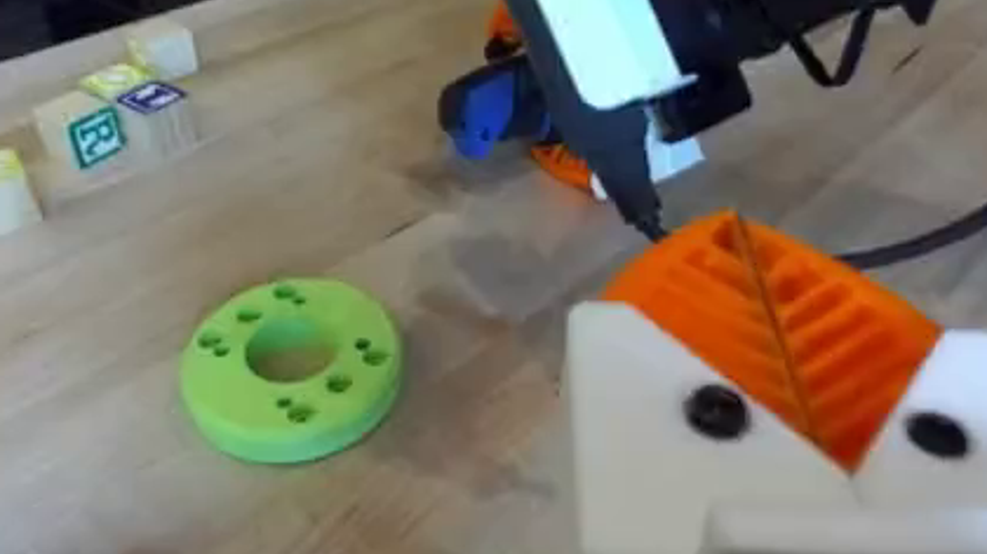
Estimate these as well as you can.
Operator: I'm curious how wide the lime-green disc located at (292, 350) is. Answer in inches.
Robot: 3.5 inches
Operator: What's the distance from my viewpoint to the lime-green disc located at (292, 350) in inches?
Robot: 14.9 inches
